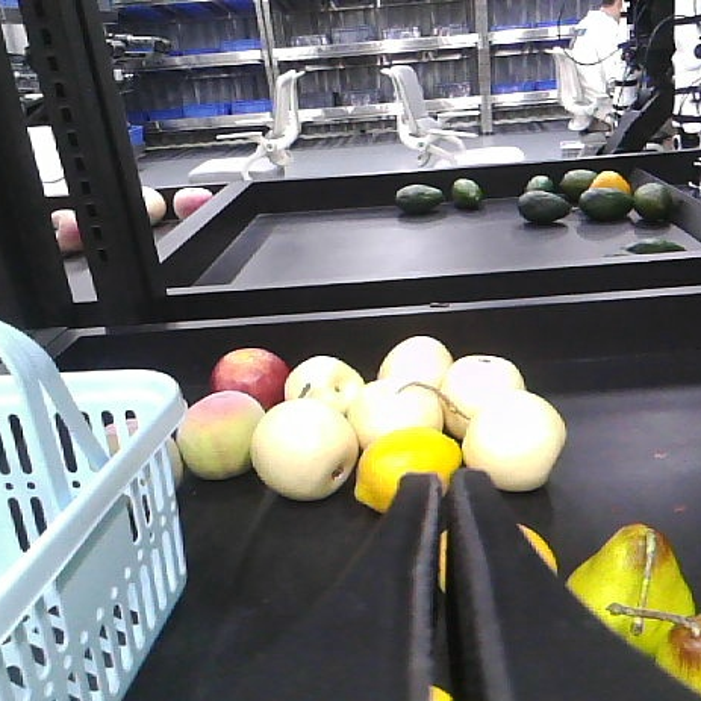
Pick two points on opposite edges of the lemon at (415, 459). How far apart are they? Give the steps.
Actual size ≈ 8.7 cm
Opposite edges: (354, 486), (455, 442)
Apparent size = √((455 - 354)² + (486 - 442)²) = 110 px
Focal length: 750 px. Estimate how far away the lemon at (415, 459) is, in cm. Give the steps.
Distance from the camera = focal length × actual size / apparent size = 750 × 8.7 / 110 = 59.3 cm
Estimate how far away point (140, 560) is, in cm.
45.0
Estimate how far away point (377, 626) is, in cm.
7.4
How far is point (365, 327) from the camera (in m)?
0.824
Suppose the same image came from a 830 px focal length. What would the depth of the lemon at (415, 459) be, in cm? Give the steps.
Distance from the camera = focal length × actual size / apparent size = 830 × 8.7 / 110 = 65.6 cm
